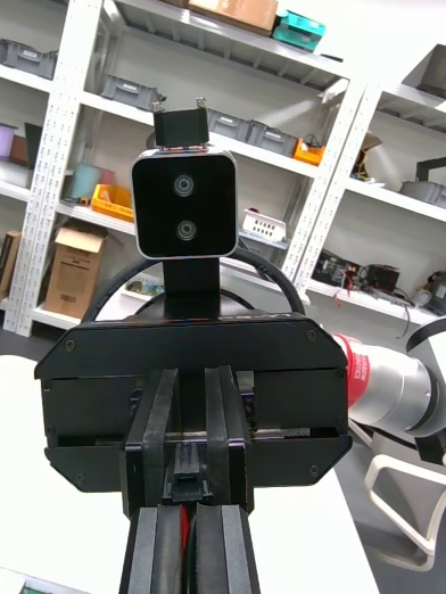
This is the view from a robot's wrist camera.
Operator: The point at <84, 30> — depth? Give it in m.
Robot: The point at <84, 30> sits about 2.06 m away.
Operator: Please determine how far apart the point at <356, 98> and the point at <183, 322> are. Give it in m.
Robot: About 2.33 m apart.
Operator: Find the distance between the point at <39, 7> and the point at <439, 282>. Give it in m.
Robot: roughly 2.68 m
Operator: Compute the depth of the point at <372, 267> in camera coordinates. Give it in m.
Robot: It's 2.77 m away.
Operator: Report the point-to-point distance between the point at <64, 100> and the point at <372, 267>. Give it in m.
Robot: Just about 1.94 m.
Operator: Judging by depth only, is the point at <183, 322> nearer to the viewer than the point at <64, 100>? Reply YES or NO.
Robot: YES
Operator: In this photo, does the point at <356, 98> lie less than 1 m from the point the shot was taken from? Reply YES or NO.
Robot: NO
